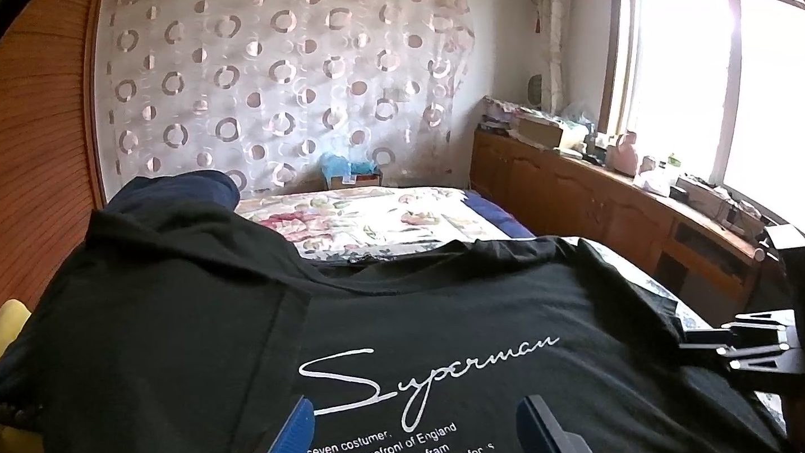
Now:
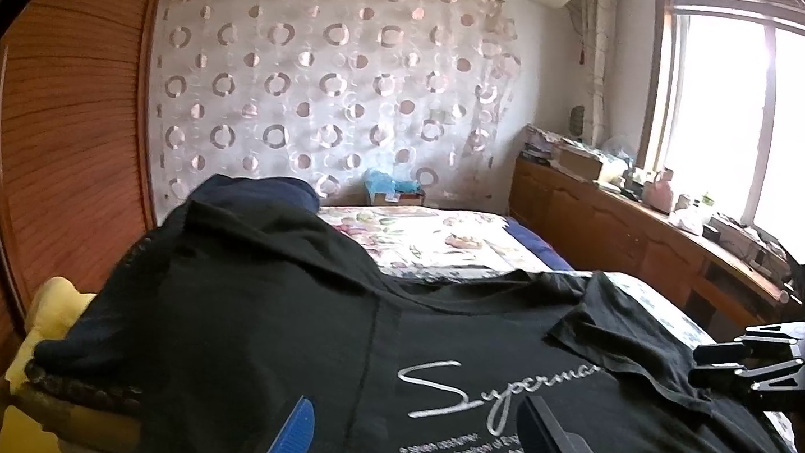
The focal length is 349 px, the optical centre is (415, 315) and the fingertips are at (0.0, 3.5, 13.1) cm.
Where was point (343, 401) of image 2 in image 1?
[227, 406]
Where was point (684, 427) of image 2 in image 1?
[651, 405]
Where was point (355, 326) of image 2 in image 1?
[251, 321]
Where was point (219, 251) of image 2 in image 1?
[115, 257]
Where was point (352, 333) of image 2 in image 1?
[246, 329]
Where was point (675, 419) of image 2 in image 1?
[640, 396]
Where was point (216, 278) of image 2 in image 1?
[107, 286]
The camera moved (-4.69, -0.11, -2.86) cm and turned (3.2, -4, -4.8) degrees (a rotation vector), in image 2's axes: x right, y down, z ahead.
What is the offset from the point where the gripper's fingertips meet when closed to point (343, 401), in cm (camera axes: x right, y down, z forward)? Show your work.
In image 1: (227, 406)
Lens distortion: too large to triangulate
Depth by eye ≈ 18.6 cm
Right of the camera ≈ -4.0 cm
Down from the camera ≈ 4.8 cm
From the fingertips = (right, down, depth) - fingertips = (-4.0, 4.8, 18.6) - (0.0, 3.5, 13.1) = (-4.0, 1.3, 5.5) cm
If I closed now, would that point be between the fingertips? no
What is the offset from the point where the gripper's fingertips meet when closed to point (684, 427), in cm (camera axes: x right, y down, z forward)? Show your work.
In image 1: (651, 405)
Lens distortion: too large to triangulate
Depth by eye ≈ 21.5 cm
Right of the camera ≈ 22.4 cm
Down from the camera ≈ 9.4 cm
From the fingertips = (right, down, depth) - fingertips = (22.4, 9.4, 21.5) - (0.0, 3.5, 13.1) = (22.4, 5.9, 8.4) cm
If I closed now, would that point be between the fingertips? no
